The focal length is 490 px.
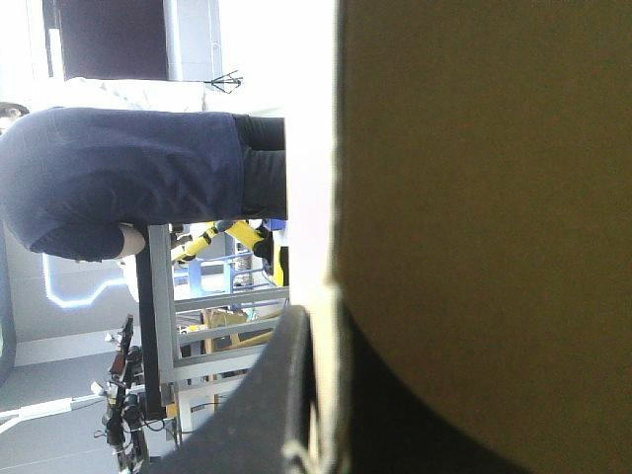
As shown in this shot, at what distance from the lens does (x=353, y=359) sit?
3.48 inches

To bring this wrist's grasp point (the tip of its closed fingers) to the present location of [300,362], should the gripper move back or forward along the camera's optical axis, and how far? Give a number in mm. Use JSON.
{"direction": "back", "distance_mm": 30}

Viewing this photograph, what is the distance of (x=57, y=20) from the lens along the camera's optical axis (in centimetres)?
373.6

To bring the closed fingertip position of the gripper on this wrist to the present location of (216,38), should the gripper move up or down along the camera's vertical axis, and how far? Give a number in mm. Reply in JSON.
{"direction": "up", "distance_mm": 1741}

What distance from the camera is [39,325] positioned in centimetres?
528.8

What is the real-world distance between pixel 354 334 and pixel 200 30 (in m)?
5.079

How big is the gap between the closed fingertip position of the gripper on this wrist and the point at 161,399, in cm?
192.7

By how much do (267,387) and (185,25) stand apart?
5072 millimetres

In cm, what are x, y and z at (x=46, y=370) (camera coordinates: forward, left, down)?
(488.3, 262.3, 156.6)

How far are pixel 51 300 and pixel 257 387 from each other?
5.941 metres

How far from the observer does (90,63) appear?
389.9cm

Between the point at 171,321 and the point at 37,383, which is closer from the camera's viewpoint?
the point at 171,321

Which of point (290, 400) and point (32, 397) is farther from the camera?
point (32, 397)

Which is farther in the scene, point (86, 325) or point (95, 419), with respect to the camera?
point (86, 325)

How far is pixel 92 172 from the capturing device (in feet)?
4.063

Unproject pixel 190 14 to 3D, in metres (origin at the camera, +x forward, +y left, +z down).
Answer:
(4.661, 1.157, -1.883)

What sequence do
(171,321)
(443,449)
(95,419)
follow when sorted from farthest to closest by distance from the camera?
1. (95,419)
2. (171,321)
3. (443,449)

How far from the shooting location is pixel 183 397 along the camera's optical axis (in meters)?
2.006

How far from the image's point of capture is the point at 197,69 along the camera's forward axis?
4.785m

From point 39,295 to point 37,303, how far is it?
0.090 m

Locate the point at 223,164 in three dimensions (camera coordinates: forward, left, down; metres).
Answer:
(1.413, 0.256, -0.140)

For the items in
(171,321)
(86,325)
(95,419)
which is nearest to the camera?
(171,321)

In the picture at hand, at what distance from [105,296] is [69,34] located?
283.3 cm

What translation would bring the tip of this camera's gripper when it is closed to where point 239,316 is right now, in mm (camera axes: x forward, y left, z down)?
(4156, 638, 877)

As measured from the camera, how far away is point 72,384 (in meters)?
4.602

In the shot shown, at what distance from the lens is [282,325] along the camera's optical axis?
0.104m

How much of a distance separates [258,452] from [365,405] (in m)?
0.019
